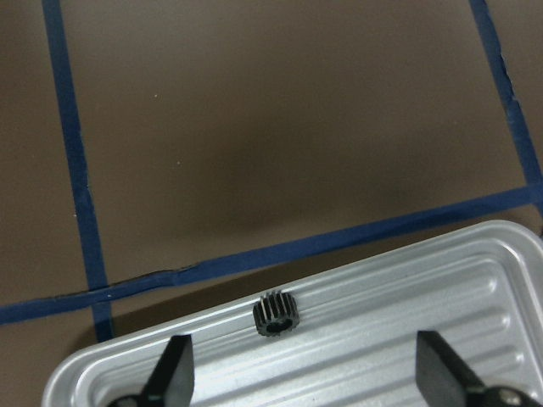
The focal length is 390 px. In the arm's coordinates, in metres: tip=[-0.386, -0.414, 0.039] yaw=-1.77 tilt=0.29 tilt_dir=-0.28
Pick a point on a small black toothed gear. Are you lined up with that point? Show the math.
Small black toothed gear: at (276, 311)
Where the gripper would land: (295, 332)
Error right in the image: about -0.010 m
Error up in the image: about 0.010 m
Image right, in the arm's axes = (cos(yaw), sin(yaw)) = (cos(-1.77), sin(-1.77)) = (-0.198, -0.980)
Image up, in the arm's axes = (-sin(yaw), cos(yaw)) = (0.980, -0.198)
Move = error right * image right + error up * image up = -0.010 * (-0.198, -0.980) + 0.010 * (0.980, -0.198) = (0.012, 0.008) m
Goal = tip + move = (-0.386, -0.414) + (0.012, 0.008) = (-0.374, -0.406) m
Distance to move = sqrt(0.012^2 + 0.008^2) = 0.014 m
Lined up (within 0.02 m)? 0.014 < 0.02, so yes
